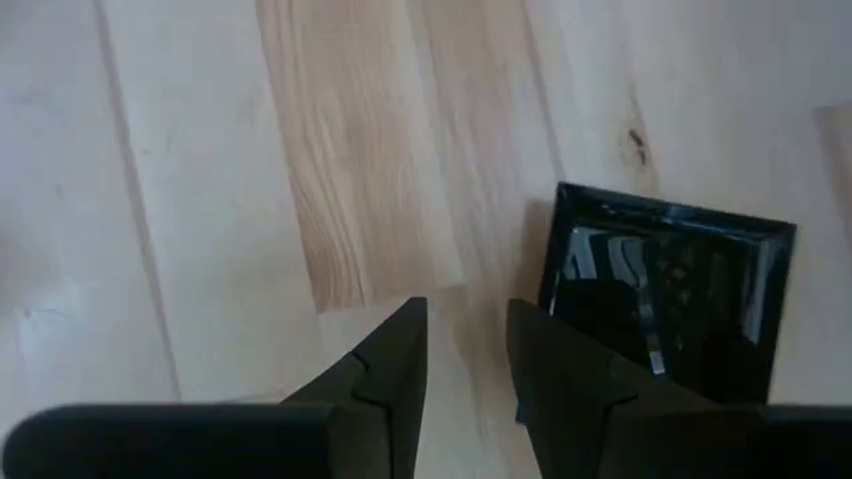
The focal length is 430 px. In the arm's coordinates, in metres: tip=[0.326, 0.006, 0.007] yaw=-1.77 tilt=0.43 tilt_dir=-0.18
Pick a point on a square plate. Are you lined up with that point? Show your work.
Square plate: pixel (666, 300)
Where the gripper would land: (462, 312)
Offset right in the picture ≈ 0.051 m
Offset up in the picture ≈ 0.004 m
Picture right, in the arm's axes = (cos(yaw), sin(yaw)) = (cos(-1.77), sin(-1.77)) = (-0.198, -0.980)
Picture up, in the arm's axes = (-sin(yaw), cos(yaw)) = (0.980, -0.198)
Move = offset right × picture right + offset up × picture up = 0.051 × (-0.198, -0.980) + 0.004 × (0.980, -0.198) = (-0.006, -0.051) m
New position = tip + move = (0.326, 0.006) + (-0.006, -0.051) = (0.320, -0.045) m
Distance to move = √((-0.006)² + (-0.051)²) = 0.051 m
Lined up (within 0.02 m)? 0.051 ≥ 0.02, so no
